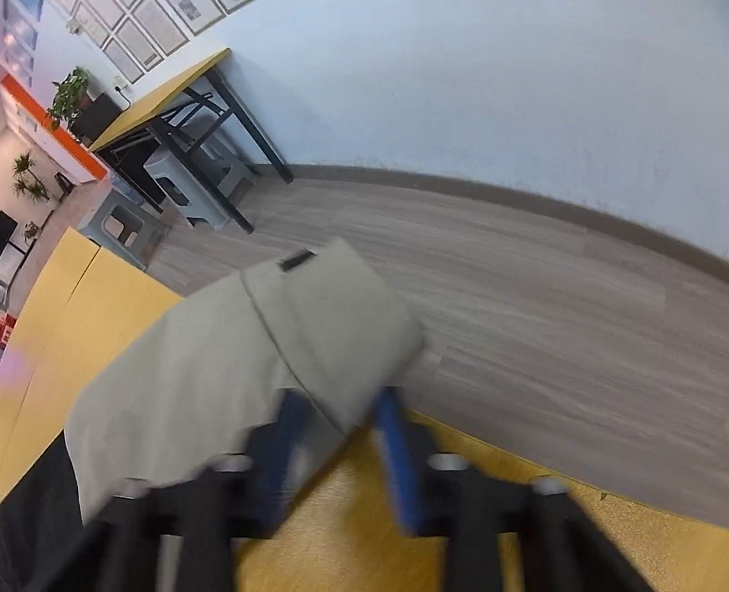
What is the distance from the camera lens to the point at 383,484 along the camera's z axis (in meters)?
0.153

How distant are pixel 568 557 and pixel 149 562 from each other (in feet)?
0.294

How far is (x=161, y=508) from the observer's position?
0.060 meters

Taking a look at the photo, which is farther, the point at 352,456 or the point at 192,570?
the point at 352,456

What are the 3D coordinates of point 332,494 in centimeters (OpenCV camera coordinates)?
(-1.5, 10.4, 15.7)

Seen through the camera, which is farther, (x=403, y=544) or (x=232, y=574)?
(x=403, y=544)

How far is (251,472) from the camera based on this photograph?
0.072m

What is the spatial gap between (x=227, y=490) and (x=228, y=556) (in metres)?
0.021

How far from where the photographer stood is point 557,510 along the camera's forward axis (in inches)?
2.30

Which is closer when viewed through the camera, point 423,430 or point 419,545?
point 423,430

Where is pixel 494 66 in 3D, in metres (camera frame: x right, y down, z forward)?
(0.337, -0.584, 0.680)

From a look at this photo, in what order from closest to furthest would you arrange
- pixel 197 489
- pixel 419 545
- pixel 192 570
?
1. pixel 192 570
2. pixel 197 489
3. pixel 419 545

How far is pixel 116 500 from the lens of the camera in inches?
2.17

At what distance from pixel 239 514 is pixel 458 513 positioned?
0.049 m

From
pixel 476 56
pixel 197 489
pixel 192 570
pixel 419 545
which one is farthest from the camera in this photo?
pixel 476 56

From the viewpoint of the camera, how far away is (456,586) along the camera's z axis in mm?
42

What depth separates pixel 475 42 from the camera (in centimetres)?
64.6

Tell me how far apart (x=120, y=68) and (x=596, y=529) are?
2.235 metres

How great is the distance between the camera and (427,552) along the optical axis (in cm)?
12.8

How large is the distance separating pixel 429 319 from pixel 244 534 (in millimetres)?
926

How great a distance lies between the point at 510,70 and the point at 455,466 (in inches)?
36.10

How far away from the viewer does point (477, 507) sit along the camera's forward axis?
61mm

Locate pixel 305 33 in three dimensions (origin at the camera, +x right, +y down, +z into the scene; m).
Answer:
(-0.165, -0.837, 0.836)
